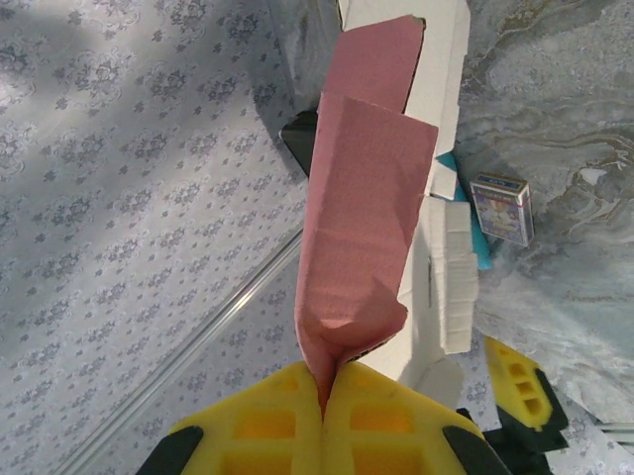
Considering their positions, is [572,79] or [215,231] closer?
[572,79]

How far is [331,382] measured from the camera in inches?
3.21

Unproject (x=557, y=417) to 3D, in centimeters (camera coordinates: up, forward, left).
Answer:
(-11.8, 25.2, -15.7)

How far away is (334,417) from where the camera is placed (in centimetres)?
6.7

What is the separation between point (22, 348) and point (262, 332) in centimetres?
46.4

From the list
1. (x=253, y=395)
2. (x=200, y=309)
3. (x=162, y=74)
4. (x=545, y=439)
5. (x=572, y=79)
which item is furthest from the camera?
(x=200, y=309)

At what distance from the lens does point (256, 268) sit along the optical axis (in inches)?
37.07

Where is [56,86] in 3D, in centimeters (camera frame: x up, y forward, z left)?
(15.5, 39.2, 26.8)

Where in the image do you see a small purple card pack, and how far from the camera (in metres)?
(502, 208), 0.436 metres

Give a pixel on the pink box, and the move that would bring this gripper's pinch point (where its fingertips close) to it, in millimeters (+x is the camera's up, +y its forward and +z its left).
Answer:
[367, 208], offset (42, -6, -10)

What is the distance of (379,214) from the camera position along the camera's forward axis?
3.48 inches

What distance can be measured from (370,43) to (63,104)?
430 millimetres

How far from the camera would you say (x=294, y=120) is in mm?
598

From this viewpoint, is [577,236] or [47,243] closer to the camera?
[577,236]

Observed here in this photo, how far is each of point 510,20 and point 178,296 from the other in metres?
0.70

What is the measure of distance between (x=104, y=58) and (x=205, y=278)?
482mm

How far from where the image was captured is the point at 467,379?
0.79 m

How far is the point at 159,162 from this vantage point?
54.6cm

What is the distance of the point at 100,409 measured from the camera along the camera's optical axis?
0.80 m
